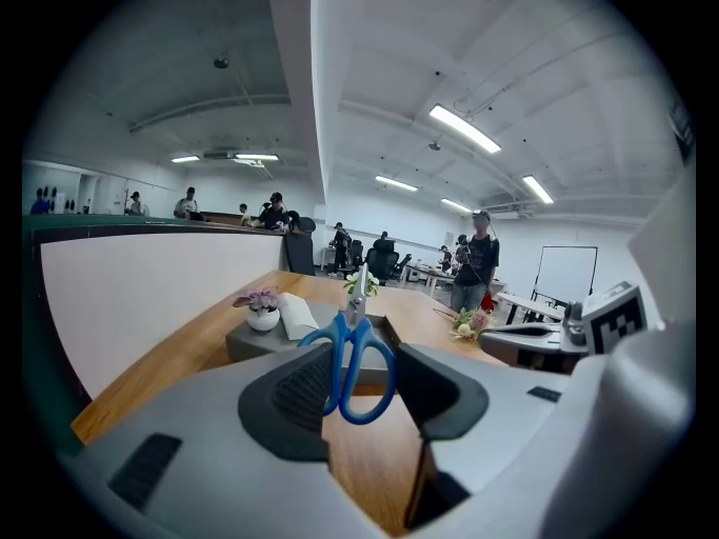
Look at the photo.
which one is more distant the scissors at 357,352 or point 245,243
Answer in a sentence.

My answer is point 245,243.

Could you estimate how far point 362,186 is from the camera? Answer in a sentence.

I'd estimate 16.1 ft.

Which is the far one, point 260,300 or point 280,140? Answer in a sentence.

Point 280,140 is deeper.

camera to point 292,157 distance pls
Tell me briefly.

12.5 ft.

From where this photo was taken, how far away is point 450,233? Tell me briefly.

Close to 18.6 ft.

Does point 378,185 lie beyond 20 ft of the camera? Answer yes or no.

No

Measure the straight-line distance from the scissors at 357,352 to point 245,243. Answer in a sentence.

My estimate is 2.0 ft.

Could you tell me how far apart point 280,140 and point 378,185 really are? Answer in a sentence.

My estimate is 10.6 ft.

